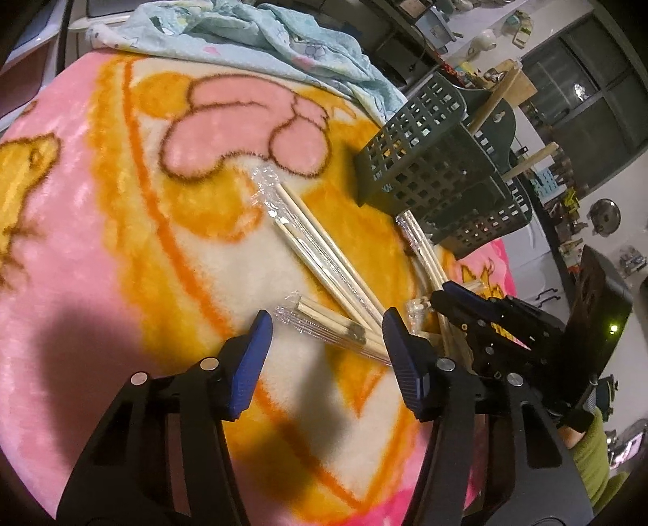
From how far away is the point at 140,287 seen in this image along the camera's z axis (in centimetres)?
8.9

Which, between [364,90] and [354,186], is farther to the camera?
[364,90]

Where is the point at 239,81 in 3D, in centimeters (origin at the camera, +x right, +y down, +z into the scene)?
(-7.9, -16.7, 18.4)

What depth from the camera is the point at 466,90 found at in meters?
0.16

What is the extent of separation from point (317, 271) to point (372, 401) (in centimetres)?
8.7

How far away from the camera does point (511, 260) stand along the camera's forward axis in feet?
3.92

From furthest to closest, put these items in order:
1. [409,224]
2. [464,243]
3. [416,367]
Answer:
[464,243] → [409,224] → [416,367]

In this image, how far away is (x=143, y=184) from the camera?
0.10m

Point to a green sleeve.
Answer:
[595,452]

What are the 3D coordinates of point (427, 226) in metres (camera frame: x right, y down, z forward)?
(0.105, -0.031, 0.235)

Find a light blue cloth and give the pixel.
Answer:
(259,36)

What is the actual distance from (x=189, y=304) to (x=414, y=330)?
158 mm

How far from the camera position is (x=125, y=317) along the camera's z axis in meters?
0.08

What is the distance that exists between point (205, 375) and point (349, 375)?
3.43 inches

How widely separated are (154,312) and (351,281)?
11.4 centimetres

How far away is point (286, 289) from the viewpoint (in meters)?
0.13

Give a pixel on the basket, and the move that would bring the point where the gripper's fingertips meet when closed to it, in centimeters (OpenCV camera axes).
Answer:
[421, 161], offset (7.2, -10.6, 3.4)

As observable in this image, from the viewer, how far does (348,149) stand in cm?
23.2

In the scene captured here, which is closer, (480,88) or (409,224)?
(409,224)

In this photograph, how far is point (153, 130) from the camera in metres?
0.12
